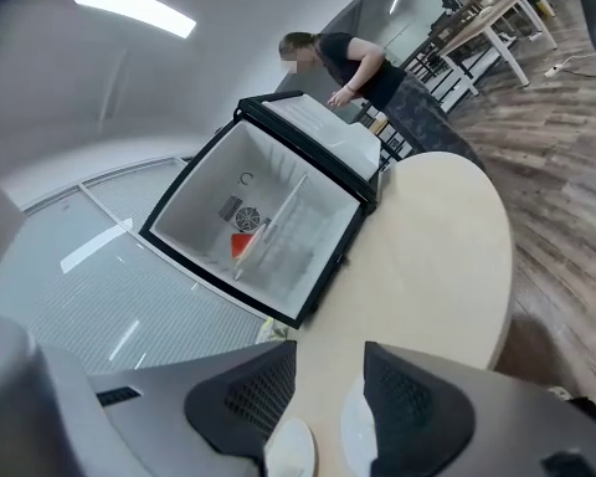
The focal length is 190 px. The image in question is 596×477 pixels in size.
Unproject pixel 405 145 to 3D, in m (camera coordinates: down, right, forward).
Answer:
(-1.482, 1.606, 2.457)

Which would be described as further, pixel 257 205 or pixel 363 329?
pixel 257 205

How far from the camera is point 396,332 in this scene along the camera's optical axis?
0.221 m

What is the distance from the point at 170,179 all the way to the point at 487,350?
218.7 cm

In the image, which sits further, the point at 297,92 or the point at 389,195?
the point at 297,92

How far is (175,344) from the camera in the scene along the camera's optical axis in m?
0.764

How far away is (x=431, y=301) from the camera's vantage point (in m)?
0.197

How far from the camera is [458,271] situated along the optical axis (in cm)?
18.1

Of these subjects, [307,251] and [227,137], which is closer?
[227,137]

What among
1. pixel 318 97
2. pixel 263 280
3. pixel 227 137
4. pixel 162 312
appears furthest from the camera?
pixel 318 97

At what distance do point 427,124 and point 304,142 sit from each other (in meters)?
0.750

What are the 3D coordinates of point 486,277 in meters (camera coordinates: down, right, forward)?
(0.041, 0.206, 0.141)

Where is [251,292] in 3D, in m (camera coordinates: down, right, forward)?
(0.130, -0.116, 0.449)

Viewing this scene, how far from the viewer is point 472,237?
18.4 centimetres

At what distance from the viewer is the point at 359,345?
0.890 ft

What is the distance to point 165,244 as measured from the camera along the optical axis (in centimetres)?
41.7

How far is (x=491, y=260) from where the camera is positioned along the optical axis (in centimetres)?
14.4

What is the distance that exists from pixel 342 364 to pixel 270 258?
18.04 inches

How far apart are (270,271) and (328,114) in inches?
26.00

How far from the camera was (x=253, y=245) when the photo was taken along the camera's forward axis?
0.484 metres

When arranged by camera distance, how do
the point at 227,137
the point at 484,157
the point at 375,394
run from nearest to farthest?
1. the point at 375,394
2. the point at 227,137
3. the point at 484,157

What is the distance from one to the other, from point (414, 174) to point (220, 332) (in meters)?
1.124

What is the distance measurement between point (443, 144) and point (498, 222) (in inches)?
36.04
